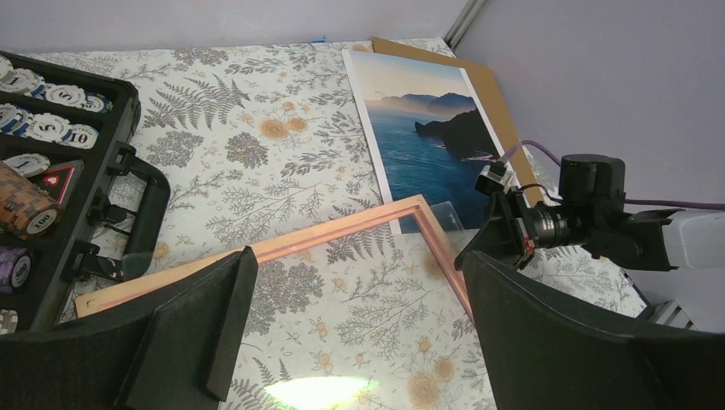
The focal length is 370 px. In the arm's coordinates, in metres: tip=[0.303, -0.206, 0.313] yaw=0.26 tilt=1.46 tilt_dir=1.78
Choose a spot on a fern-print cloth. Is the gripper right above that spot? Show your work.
Fern-print cloth: pixel (361, 342)
Where the gripper would land: (258, 372)
Gap right in the picture ≈ 0.115 m
Gap up in the picture ≈ 0.040 m
Picture right, in the arm's axes = (cos(yaw), sin(yaw)) = (cos(0.26), sin(0.26)) = (0.966, 0.257)
Picture up, in the arm's axes = (-sin(yaw), cos(yaw)) = (-0.257, 0.966)
Move = gap right × picture right + gap up × picture up = 0.115 × (0.966, 0.257) + 0.040 × (-0.257, 0.966) = (0.101, 0.068) m
New position = tip + move = (0.303, -0.206) + (0.101, 0.068) = (0.404, -0.138) m
Distance to move = √(0.101² + 0.068²) = 0.122 m
Lined up (within 0.02 m)? 0.122 ≥ 0.02, so no
